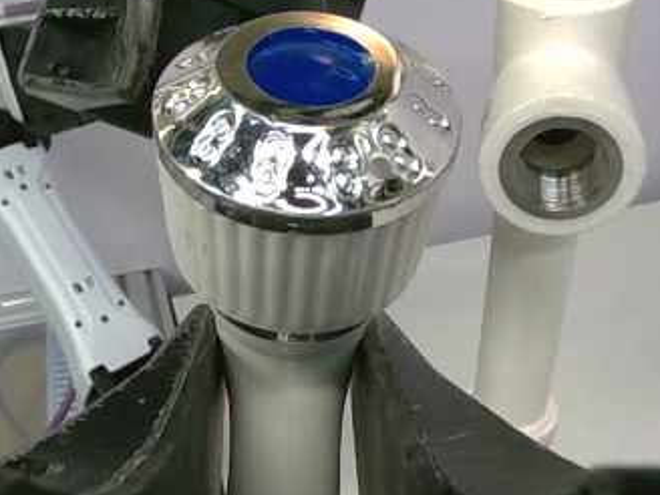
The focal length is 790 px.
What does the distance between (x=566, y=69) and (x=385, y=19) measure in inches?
25.17

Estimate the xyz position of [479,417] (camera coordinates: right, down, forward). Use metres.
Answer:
(0.017, 0.019, 0.092)

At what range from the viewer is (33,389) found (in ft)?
2.438

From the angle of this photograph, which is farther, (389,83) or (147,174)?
(147,174)

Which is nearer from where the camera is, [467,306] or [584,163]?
[584,163]

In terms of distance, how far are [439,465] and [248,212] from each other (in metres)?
0.034

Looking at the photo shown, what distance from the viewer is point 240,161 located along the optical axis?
0.091 meters

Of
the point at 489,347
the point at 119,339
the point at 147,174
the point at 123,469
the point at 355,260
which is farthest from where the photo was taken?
the point at 147,174

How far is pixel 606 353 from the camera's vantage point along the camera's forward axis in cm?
78.0

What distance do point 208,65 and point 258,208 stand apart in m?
0.023

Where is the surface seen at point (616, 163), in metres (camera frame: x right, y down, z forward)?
(0.068, -0.020, 0.189)

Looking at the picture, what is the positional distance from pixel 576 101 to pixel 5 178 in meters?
0.489

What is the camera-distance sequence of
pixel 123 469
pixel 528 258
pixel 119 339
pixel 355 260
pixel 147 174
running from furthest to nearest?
pixel 147 174, pixel 119 339, pixel 528 258, pixel 355 260, pixel 123 469

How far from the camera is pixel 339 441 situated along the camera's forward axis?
130 millimetres

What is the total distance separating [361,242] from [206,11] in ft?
0.596

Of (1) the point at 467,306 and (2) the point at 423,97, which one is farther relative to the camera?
(1) the point at 467,306

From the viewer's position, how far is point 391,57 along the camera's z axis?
0.105 meters

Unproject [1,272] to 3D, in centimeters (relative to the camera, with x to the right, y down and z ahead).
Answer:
(-35.2, 2.7, 82.6)

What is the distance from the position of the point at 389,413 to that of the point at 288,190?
3.0 centimetres

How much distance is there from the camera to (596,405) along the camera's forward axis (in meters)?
0.723

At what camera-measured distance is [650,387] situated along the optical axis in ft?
2.430

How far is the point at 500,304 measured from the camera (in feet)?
0.833

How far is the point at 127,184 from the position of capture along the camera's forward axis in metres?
0.816
